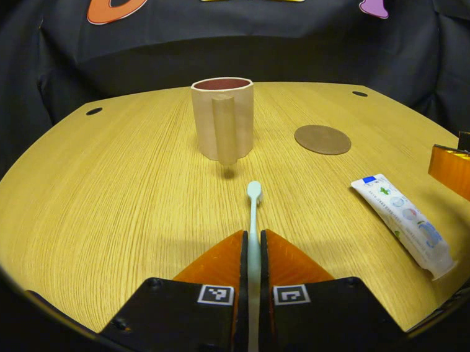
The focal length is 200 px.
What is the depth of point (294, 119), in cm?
35.3
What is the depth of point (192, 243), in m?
0.149
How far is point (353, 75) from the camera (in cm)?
62.4
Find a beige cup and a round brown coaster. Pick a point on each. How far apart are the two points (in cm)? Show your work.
Beige cup: pixel (221, 94), depth: about 19.0 cm
Round brown coaster: pixel (317, 137), depth: about 29.7 cm
Difference across the image: about 13.7 cm
Depth difference = 29.7 - 19.0 = 10.7 cm
Distance = sqrt(difference across the image^2 + depth difference^2) = sqrt(13.7^2 + 10.7^2) = 17.4 cm
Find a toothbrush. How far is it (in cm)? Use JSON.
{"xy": [254, 187], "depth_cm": 18.9}
